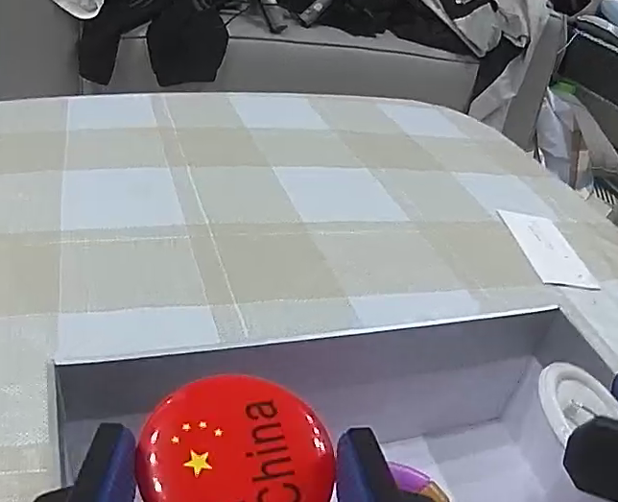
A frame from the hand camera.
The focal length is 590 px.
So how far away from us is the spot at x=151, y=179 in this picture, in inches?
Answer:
14.6 in
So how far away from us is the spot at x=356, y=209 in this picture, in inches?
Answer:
15.1 in
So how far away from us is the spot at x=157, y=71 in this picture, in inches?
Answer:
41.9 in
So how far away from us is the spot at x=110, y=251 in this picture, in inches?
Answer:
11.7 in
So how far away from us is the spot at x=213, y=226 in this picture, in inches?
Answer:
13.3 in
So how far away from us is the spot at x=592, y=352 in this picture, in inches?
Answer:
7.7 in
